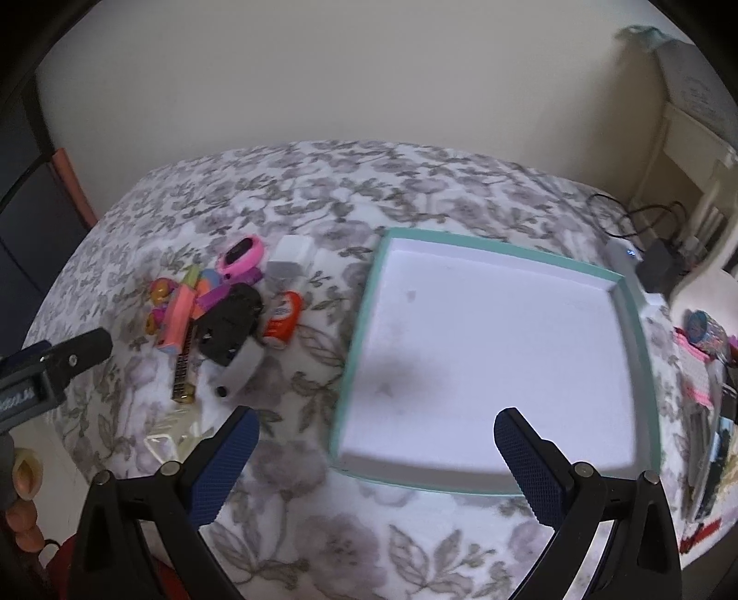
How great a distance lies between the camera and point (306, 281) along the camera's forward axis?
288 millimetres

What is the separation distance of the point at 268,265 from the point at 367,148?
0.334 m

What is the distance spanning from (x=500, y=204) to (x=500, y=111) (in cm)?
22.9

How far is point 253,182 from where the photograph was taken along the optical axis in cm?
42.0

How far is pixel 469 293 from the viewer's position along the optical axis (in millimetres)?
266

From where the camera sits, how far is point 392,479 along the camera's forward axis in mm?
183

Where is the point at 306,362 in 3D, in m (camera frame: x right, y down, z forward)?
(-0.058, 0.031, 0.240)

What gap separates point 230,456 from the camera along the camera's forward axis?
0.079m

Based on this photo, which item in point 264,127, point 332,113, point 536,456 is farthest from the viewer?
point 264,127

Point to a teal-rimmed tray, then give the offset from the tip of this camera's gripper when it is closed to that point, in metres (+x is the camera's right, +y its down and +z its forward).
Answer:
[492, 362], offset (0.100, -0.005, 0.098)

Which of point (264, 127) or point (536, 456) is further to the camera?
point (264, 127)

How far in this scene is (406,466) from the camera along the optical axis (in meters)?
0.189

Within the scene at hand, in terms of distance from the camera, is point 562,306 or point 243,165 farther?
point 243,165

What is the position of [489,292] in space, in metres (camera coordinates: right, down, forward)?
(0.114, -0.033, 0.265)

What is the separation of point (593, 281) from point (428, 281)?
20.5 cm

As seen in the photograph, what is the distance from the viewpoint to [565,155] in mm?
394

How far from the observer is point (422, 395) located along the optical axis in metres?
0.217

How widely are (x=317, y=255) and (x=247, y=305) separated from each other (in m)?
0.113
